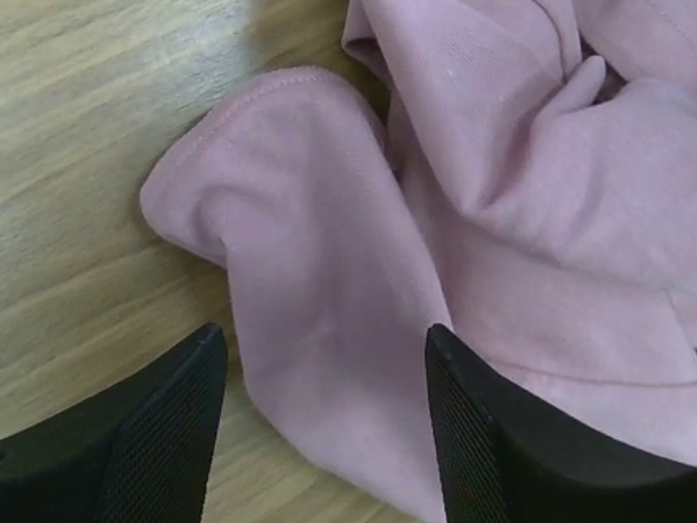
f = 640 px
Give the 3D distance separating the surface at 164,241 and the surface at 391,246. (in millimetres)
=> approx. 67 millimetres
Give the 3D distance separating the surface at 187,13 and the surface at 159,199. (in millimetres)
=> approx. 55 millimetres
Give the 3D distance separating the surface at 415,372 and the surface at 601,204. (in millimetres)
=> approx. 64 millimetres
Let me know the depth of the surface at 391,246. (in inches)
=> approx. 6.3 inches
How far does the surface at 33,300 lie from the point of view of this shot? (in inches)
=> approx. 6.7 inches
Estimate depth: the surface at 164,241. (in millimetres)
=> approx. 183 millimetres
